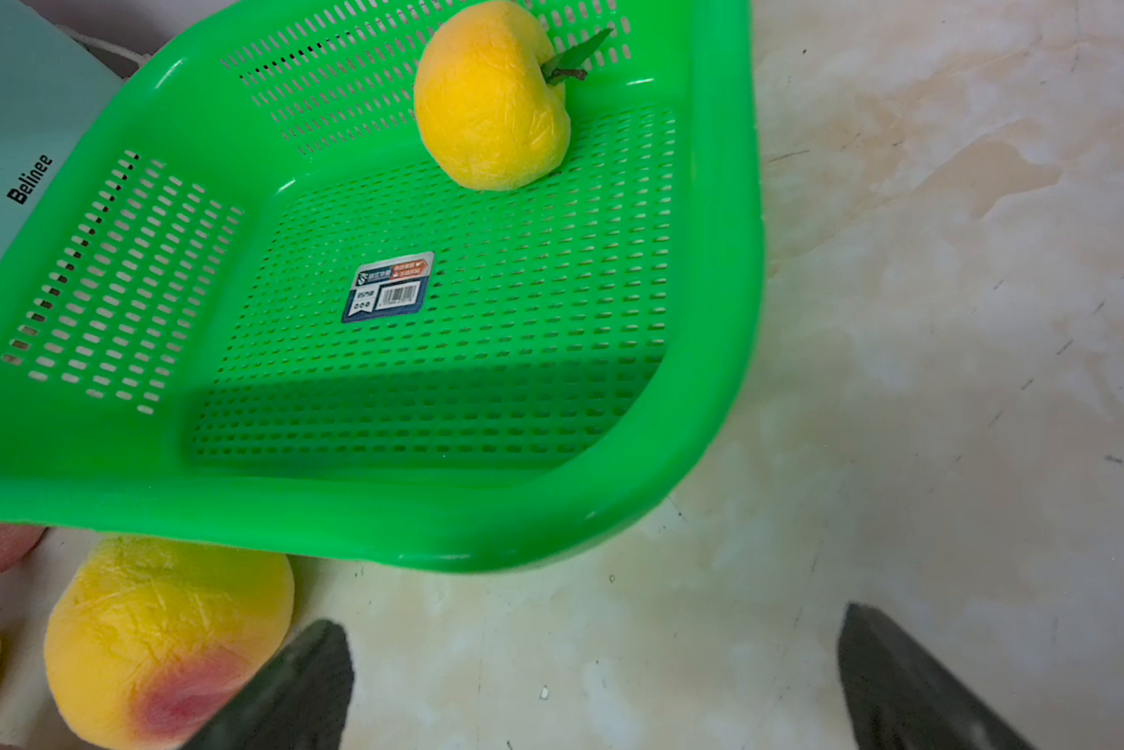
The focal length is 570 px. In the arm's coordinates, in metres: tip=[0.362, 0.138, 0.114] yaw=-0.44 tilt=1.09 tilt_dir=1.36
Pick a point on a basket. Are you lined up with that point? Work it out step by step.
Basket: pixel (327, 529)
Where the gripper would land if it went straight down: (727, 684)
Error right in the image: about -0.069 m
Error up in the image: about 0.025 m
Image right, in the arm's axes = (cos(yaw), sin(yaw)) = (cos(-0.44), sin(-0.44)) = (0.905, -0.426)
Image up, in the arm's axes = (-sin(yaw), cos(yaw)) = (0.426, 0.905)
Move = error right * image right + error up * image up = -0.069 * (0.905, -0.426) + 0.025 * (0.426, 0.905) = (-0.052, 0.052) m
Target = tip + move = (0.362, 0.138) + (-0.052, 0.052) = (0.310, 0.190) m
Distance to move = sqrt((-0.052)^2 + 0.052^2) = 0.074 m
Lined up (within 0.02 m)? 0.074 >= 0.02, so no
